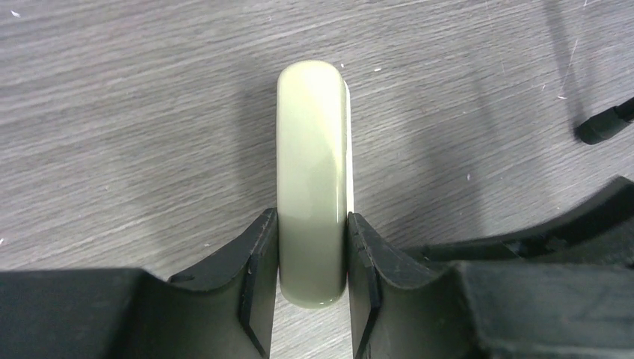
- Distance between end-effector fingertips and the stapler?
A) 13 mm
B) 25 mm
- B) 25 mm
